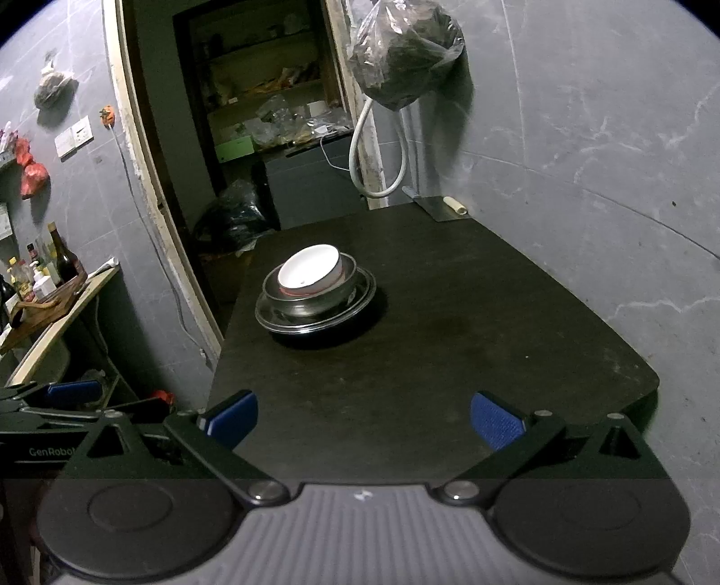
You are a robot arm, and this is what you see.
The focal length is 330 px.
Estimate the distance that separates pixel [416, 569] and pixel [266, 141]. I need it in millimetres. 2314 millimetres
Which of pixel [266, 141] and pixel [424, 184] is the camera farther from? pixel [266, 141]
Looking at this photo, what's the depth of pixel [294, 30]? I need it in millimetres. 1590 millimetres
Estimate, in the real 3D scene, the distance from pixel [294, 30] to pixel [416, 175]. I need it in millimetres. 1666 millimetres
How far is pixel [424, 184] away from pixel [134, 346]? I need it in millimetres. 1284 millimetres
